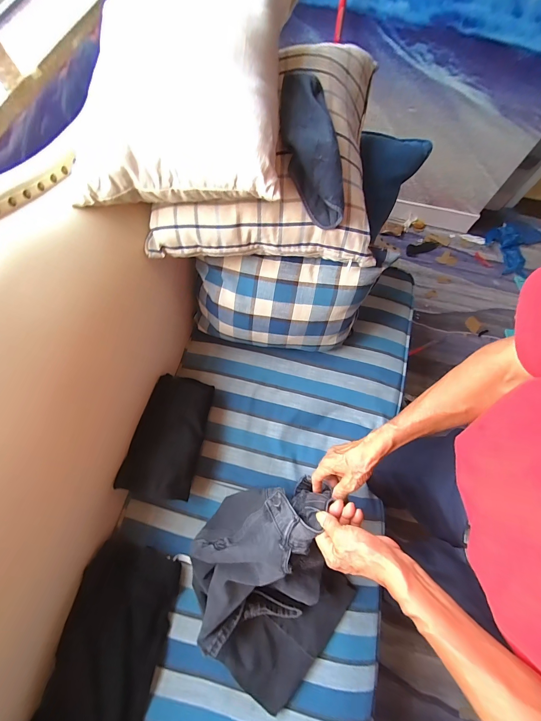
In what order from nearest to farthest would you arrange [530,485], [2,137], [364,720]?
[530,485] < [2,137] < [364,720]

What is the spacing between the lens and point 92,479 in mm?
737

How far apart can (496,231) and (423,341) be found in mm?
718

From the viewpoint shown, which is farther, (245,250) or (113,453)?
(113,453)

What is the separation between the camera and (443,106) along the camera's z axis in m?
1.032

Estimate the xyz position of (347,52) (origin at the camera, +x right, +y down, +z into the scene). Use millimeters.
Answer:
(150, -599, 556)

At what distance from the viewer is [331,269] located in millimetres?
652

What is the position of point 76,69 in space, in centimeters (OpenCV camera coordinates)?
(-40.7, -61.1, 60.0)

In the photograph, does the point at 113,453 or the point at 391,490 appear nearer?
the point at 391,490

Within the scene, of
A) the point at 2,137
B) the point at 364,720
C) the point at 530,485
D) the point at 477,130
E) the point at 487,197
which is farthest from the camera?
the point at 487,197

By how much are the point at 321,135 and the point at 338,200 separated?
0.342 ft

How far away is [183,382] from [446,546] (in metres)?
0.622

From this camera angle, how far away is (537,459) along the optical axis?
9.01 inches

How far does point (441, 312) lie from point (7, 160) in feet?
5.028

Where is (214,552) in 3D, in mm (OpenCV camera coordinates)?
(-103, 353, 531)

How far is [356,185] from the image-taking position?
21.74 inches

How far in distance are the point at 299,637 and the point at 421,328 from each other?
120.2 centimetres

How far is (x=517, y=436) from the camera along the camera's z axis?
0.803 ft

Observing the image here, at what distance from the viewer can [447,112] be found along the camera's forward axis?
104.5cm

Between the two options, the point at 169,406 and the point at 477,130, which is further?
the point at 477,130

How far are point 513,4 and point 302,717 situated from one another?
1753 millimetres

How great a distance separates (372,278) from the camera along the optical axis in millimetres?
651

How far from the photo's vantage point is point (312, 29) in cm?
93.1
